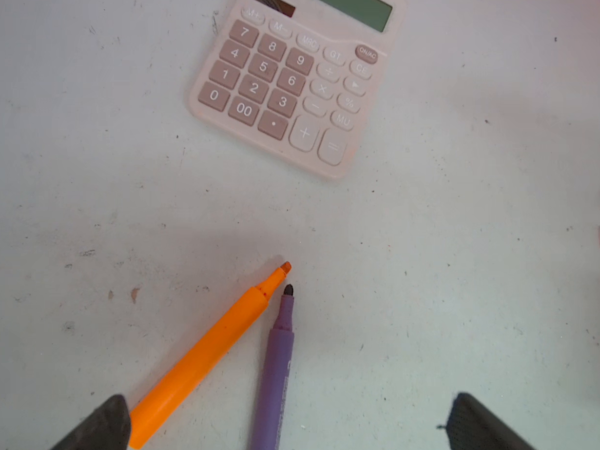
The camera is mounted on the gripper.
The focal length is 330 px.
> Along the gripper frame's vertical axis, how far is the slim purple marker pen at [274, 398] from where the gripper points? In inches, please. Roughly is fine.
3 down
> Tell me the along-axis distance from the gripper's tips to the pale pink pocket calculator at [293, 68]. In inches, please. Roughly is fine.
8
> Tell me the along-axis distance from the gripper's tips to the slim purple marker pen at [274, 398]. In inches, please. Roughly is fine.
2
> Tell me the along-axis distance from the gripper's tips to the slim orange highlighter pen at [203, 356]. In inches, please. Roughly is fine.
3
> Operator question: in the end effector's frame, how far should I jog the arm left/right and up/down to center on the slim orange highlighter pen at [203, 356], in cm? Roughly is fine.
4 to the left, then 5 down
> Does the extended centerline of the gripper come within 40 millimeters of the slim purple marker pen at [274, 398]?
no
